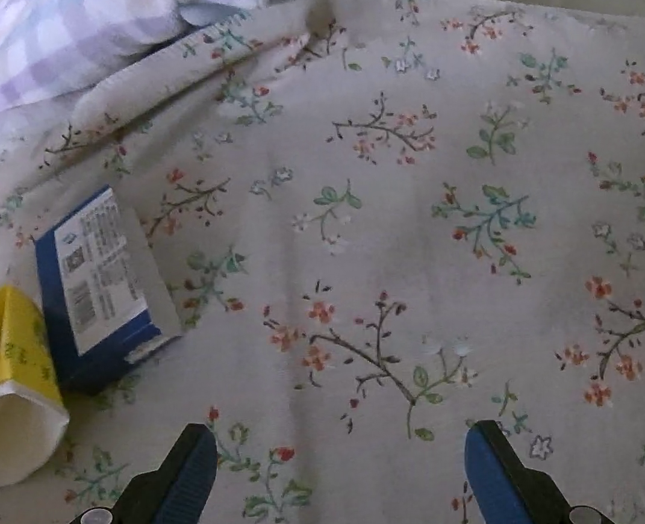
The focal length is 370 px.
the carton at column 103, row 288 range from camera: 16.4 centimeters
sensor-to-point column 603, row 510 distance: 10.4 centimeters
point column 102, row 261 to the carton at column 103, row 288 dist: 1.6 centimeters
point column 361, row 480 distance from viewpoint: 13.4 centimeters
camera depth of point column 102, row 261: 17.3 centimeters
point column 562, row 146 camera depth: 18.1 centimeters
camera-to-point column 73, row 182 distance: 21.7 centimeters
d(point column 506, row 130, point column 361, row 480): 18.2 centimeters
